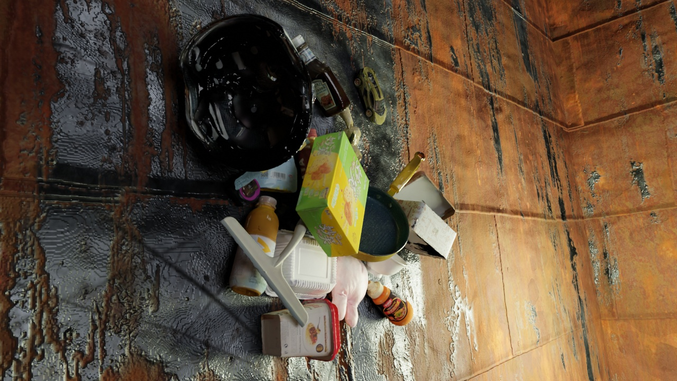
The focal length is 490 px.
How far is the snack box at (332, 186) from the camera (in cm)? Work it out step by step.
Edges: (342, 131), (323, 250)
True size ≈ 24.6 cm
Size in the image = √((342 - 323)² + (250 - 131)²) = 121 px
Depth = focal length × true size / size in the image = 490 × 24.6 / 121 = 99.6 cm
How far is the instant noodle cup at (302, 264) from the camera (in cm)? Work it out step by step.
Edges: (305, 234), (305, 299)
True size ≈ 13.4 cm
Size in the image = 299 - 234 = 65 px
Depth = focal length × true size / size in the image = 490 × 13.4 / 65 = 101.0 cm
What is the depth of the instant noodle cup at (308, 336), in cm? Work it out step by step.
Edges: (261, 330), (339, 330)
True size ≈ 15.0 cm
Size in the image = 339 - 261 = 78 px
Depth = focal length × true size / size in the image = 490 × 15.0 / 78 = 94.2 cm
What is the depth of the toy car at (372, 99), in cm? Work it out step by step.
Edges: (361, 68), (381, 124)
True size ≈ 15.9 cm
Size in the image = √((381 - 361)² + (124 - 68)²) = 59 px
Depth = focal length × true size / size in the image = 490 × 15.9 / 59 = 132.1 cm
